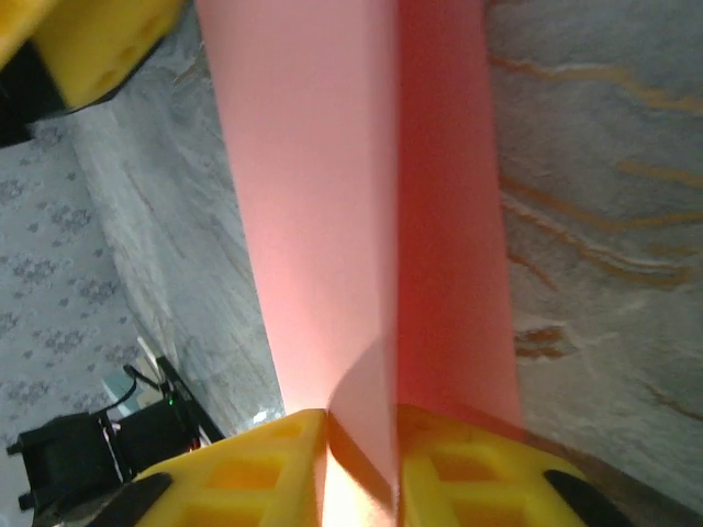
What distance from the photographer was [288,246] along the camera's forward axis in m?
0.13

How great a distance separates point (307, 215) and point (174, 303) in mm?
262

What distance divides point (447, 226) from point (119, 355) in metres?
0.75

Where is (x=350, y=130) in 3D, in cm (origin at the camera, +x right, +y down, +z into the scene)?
(0.0, -2.9, 9.1)

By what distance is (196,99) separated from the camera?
0.16 m

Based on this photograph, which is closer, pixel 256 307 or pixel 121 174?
pixel 256 307

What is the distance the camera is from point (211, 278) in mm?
226

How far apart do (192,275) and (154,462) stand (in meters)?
0.25

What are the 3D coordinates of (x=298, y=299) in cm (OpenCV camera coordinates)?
(-1.8, 1.1, 13.8)

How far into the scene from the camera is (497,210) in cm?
7.0

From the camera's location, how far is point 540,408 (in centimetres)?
7.7

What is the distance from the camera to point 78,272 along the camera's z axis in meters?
0.64

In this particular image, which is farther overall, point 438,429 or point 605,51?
point 438,429

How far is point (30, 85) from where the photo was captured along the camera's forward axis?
0.429ft

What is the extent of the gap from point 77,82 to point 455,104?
4.83 inches

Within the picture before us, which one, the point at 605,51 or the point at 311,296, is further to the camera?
the point at 311,296

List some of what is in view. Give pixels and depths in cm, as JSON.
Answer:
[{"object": "paper", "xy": [319, 188], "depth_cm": 10.9}]

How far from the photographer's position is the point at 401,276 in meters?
0.09
